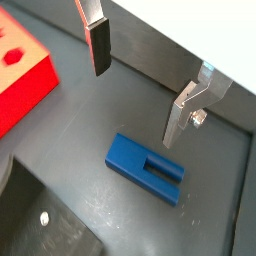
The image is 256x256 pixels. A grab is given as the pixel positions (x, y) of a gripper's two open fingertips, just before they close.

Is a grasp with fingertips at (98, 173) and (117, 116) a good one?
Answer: No

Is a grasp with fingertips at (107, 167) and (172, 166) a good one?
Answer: No

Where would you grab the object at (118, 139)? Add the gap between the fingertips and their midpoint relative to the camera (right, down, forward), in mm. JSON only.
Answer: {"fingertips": [[134, 195], [151, 145]], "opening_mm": 61, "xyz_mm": [25, 42, 215]}

